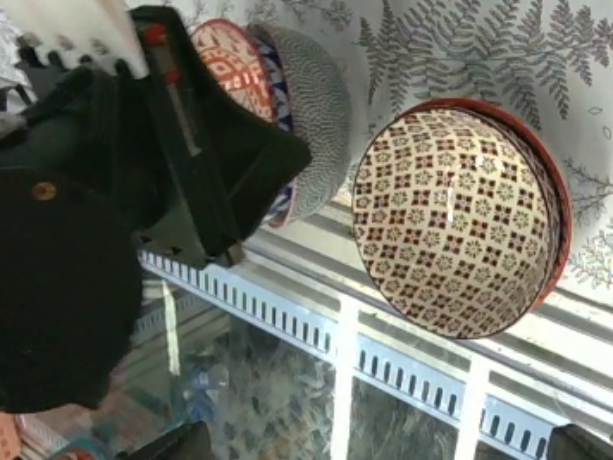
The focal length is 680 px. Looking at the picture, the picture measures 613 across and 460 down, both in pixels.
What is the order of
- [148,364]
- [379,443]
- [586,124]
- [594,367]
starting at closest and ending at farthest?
[586,124] → [594,367] → [379,443] → [148,364]

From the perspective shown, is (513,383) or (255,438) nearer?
(513,383)

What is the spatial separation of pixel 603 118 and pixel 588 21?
0.047 m

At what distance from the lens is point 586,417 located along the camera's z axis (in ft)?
0.362

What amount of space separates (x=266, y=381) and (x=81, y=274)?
0.433 metres

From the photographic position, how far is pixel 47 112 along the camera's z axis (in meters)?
0.250

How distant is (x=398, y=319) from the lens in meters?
0.463

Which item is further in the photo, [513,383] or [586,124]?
[513,383]

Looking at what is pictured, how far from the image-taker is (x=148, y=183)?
0.259 metres

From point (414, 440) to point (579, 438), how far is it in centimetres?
39.1

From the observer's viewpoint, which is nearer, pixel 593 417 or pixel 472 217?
pixel 593 417

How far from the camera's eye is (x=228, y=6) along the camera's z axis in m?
0.479

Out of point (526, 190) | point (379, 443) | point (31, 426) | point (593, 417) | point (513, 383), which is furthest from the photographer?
point (31, 426)

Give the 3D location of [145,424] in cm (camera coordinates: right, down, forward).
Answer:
(-2.7, 3.3, 11.4)

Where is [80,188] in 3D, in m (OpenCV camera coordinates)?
(-0.053, -0.009, 0.168)

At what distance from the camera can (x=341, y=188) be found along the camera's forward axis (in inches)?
17.96

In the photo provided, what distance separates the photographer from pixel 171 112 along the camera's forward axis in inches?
9.86

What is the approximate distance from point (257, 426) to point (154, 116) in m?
0.424

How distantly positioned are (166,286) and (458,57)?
363 millimetres

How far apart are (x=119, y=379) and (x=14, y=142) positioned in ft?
1.827

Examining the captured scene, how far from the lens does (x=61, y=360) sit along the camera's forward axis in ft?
0.529

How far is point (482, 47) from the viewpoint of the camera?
36.9 cm

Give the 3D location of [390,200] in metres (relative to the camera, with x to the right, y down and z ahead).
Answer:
(0.044, -0.015, 0.350)
